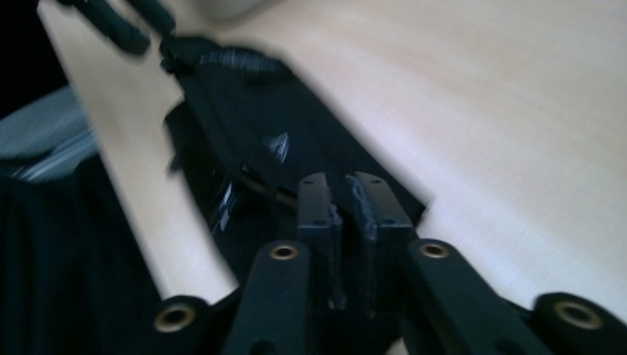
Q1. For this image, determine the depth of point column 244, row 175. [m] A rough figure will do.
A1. 0.18 m.

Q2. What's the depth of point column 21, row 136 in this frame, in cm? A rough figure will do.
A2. 137 cm.

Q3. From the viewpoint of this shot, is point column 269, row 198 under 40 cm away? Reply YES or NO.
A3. YES.

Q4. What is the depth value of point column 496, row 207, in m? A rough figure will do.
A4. 0.17 m.

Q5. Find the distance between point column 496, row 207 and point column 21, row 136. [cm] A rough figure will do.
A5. 182 cm.

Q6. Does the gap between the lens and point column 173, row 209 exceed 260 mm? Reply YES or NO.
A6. NO.

